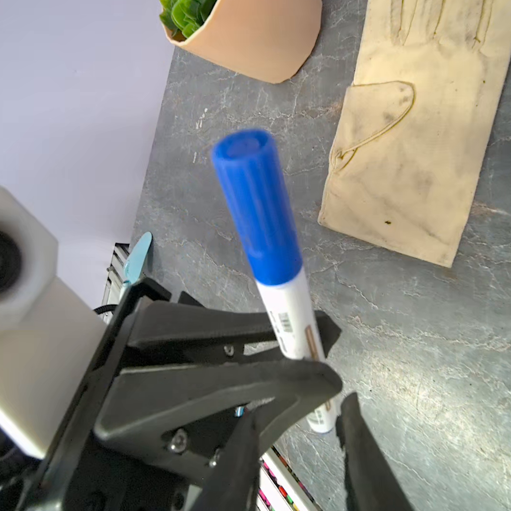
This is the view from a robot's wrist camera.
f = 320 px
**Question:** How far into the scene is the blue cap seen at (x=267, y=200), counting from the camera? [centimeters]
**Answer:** 7.5 centimeters

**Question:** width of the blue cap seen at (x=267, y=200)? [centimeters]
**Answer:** 1.4 centimeters

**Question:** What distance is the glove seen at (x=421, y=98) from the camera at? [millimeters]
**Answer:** 265 millimeters

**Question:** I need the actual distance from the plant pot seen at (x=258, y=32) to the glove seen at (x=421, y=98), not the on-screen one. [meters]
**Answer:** 0.159 meters

